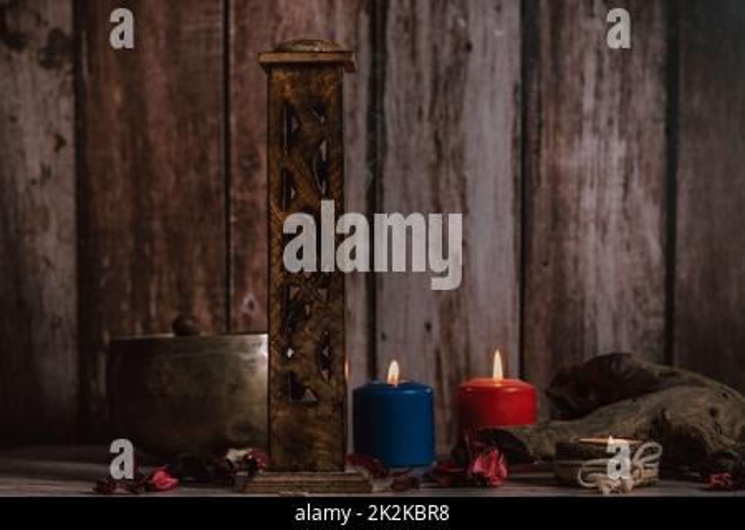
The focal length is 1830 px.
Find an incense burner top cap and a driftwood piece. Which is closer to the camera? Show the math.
Incense burner top cap: pixel (308, 53), depth ≈ 122.7 cm
Driftwood piece: pixel (615, 383), depth ≈ 141.7 cm
Depths: 122.7 < 141.7
Closer: incense burner top cap
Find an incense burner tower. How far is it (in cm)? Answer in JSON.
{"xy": [307, 292], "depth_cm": 123.4}
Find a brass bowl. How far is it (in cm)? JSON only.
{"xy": [189, 393], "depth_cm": 133.1}
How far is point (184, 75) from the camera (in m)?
1.52
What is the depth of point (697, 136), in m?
1.52
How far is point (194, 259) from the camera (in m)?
1.52
